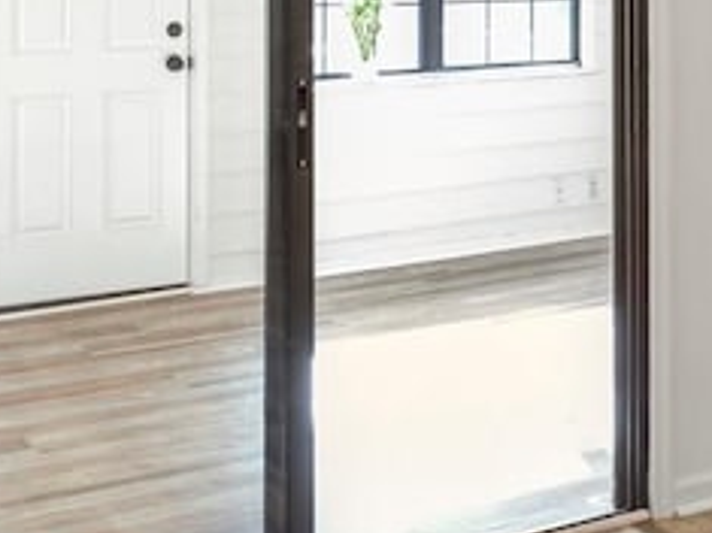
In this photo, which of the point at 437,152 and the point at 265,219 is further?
the point at 437,152

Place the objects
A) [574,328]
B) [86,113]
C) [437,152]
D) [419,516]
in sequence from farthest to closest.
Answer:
[437,152], [574,328], [419,516], [86,113]

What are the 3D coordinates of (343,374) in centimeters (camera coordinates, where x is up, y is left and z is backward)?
(-32, 3, -472)

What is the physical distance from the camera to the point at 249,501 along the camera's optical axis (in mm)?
3305

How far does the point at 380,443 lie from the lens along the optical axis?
159 inches

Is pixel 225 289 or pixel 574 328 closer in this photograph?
pixel 225 289

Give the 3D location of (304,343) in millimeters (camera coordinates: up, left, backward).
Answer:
(-158, 103, -3232)

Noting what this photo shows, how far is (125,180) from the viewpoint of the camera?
3099mm

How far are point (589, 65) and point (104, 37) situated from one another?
1.53 meters

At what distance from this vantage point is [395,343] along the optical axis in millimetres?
4924

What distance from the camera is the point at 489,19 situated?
548cm

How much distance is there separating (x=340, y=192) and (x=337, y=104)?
1.10ft

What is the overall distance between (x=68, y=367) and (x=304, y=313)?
1.58 ft

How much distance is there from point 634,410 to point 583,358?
411 mm

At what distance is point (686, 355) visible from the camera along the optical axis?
367cm

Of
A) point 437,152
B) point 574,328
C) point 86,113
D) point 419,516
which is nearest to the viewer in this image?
point 86,113

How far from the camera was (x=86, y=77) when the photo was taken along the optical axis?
2998 millimetres

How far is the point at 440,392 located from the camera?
4475 mm

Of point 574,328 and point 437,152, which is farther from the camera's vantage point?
point 437,152

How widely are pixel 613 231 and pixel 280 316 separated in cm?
91

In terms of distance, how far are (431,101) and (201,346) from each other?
2.86m

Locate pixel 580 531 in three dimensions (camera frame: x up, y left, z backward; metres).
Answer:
(-0.61, -0.52, -3.57)

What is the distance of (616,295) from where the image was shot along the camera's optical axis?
12.0 ft
